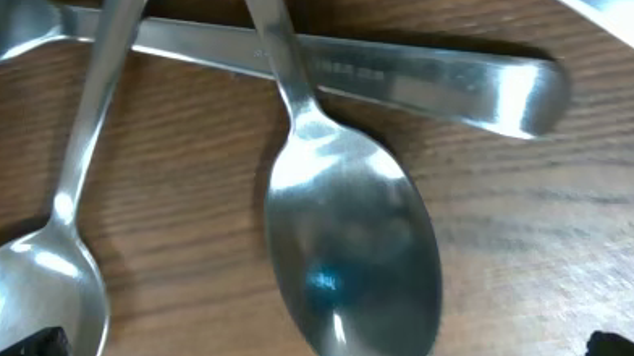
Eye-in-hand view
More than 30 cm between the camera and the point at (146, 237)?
nope
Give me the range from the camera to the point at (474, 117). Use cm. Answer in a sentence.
The depth of the point at (474, 117) is 12.8 cm.
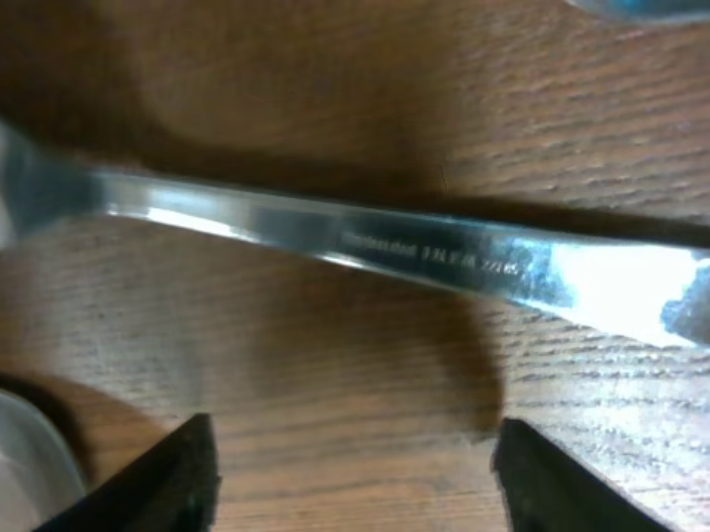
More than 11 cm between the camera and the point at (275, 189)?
nope
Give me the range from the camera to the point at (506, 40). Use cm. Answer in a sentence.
The depth of the point at (506, 40) is 7.5 cm.
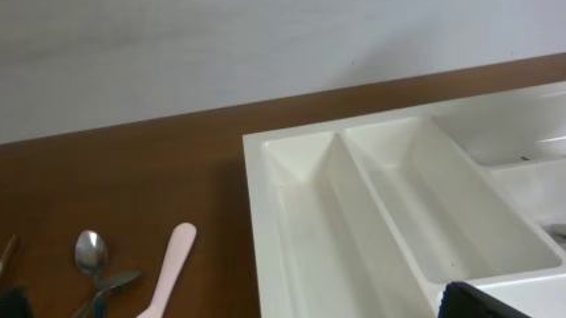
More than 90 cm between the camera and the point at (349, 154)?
nope
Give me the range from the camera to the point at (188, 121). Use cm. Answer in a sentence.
The depth of the point at (188, 121) is 59.1 cm.
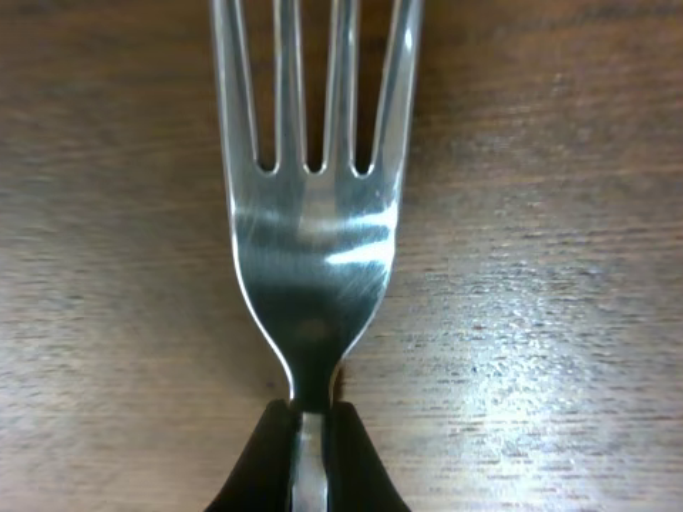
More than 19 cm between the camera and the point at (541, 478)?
nope
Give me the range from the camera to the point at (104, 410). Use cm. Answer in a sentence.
The depth of the point at (104, 410) is 10.5 cm.
